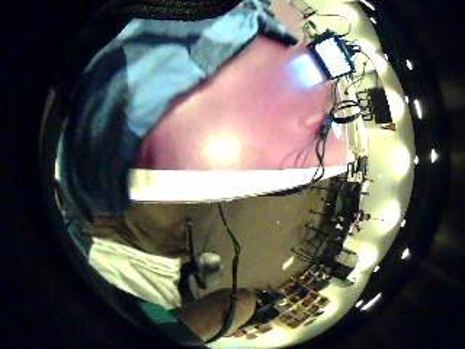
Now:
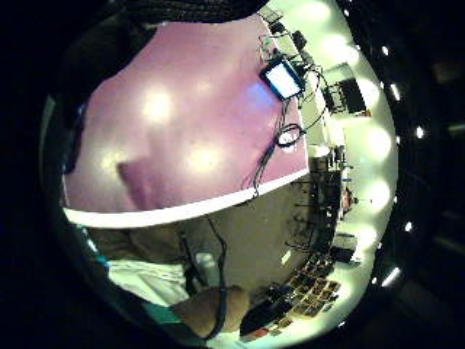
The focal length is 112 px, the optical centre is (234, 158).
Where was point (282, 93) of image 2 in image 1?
[331, 71]
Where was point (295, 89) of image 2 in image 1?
[345, 67]
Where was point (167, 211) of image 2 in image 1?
[164, 176]
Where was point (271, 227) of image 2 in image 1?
[281, 230]
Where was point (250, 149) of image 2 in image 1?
[308, 112]
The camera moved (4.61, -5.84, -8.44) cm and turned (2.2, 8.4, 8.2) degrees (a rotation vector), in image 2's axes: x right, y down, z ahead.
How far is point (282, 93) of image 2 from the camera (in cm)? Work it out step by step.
Same point in image 1: (331, 71)
Lens distortion: too large to triangulate
Estimated depth ≈ 32.4 cm
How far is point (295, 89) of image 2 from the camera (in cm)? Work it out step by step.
Same point in image 1: (345, 67)
Lens distortion: too large to triangulate
Estimated depth ≈ 28.7 cm
